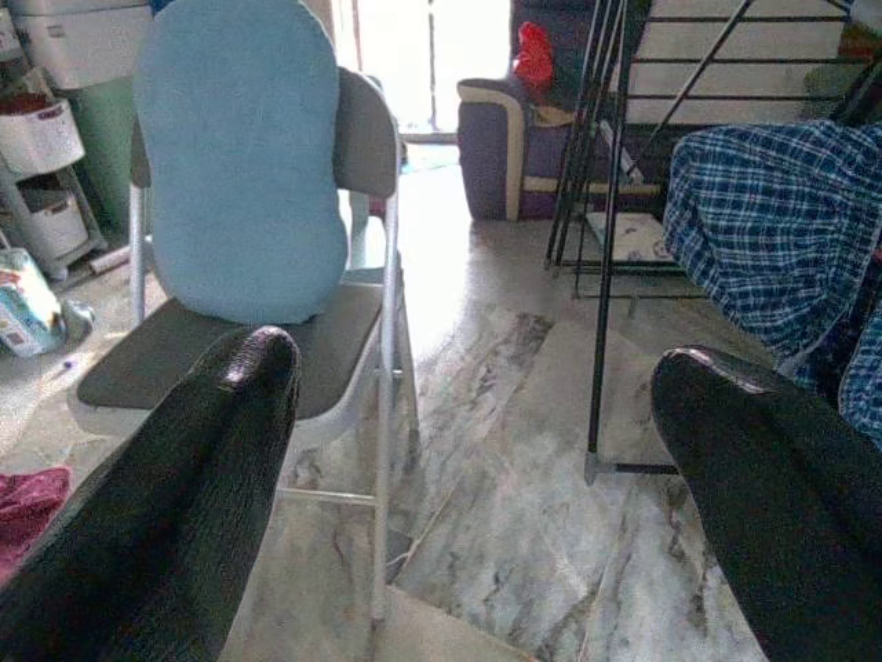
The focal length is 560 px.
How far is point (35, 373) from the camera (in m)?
1.328
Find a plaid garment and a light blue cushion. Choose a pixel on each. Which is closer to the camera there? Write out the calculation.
Plaid garment: at (773, 214), depth: about 49.3 cm
Light blue cushion: at (237, 83), depth: about 74.0 cm
Comparison: 49.3 < 74.0
Closer to the camera: plaid garment
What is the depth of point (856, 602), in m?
0.060
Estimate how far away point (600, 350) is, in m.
0.996
